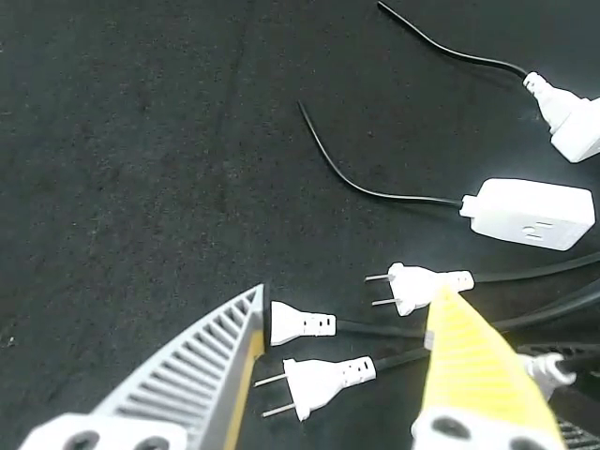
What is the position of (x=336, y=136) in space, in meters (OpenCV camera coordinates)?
(0.028, -0.050, 0.253)

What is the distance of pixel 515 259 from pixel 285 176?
4.98 inches

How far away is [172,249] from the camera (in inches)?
8.60

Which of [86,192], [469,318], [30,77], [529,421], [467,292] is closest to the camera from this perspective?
[529,421]

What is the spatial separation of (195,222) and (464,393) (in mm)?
166

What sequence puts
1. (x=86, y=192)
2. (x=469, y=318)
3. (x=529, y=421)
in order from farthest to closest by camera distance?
(x=86, y=192) > (x=469, y=318) > (x=529, y=421)

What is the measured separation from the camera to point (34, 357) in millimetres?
194

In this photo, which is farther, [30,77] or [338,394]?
[30,77]

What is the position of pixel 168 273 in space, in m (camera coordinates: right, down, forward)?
(-0.060, 0.026, 0.213)

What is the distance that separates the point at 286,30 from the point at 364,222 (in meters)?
0.156

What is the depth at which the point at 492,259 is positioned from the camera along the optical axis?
8.50 inches

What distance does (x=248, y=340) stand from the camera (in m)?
0.109

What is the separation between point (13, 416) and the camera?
0.182 m

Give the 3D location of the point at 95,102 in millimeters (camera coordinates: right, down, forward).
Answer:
(-120, -73, 265)

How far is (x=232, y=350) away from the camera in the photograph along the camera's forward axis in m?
0.099

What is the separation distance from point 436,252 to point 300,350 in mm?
85

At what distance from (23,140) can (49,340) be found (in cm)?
12.4

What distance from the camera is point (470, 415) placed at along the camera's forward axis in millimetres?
75

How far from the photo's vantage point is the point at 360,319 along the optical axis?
0.663 ft

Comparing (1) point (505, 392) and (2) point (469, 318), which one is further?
(2) point (469, 318)

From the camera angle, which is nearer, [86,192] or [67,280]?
[67,280]

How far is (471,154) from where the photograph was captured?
0.246 metres

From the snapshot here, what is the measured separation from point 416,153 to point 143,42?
0.195 m
